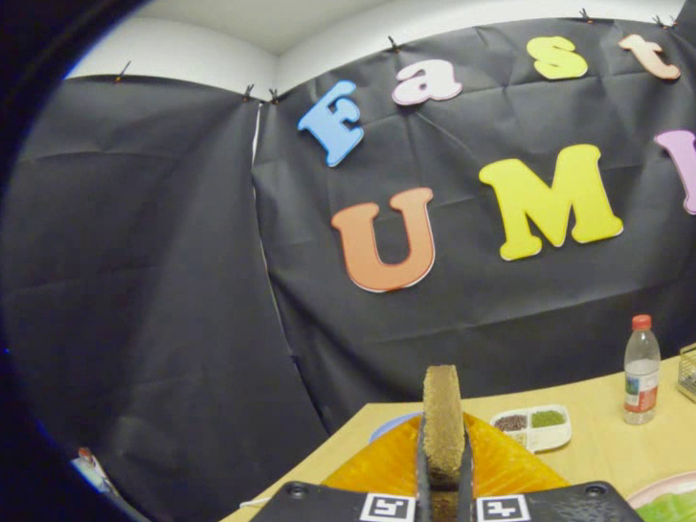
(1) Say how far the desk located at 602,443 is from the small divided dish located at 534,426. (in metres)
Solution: 0.148 m
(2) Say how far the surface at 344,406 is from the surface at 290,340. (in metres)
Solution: 0.300 m
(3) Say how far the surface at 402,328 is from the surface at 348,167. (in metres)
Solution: 0.601 m
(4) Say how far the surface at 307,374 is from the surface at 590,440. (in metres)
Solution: 0.833 m
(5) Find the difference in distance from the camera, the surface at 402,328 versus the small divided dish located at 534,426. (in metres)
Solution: 0.437 m
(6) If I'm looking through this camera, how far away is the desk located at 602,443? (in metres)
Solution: 0.281 m
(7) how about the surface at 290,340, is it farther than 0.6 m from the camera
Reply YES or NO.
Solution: YES
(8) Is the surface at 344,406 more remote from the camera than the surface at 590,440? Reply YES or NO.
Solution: YES
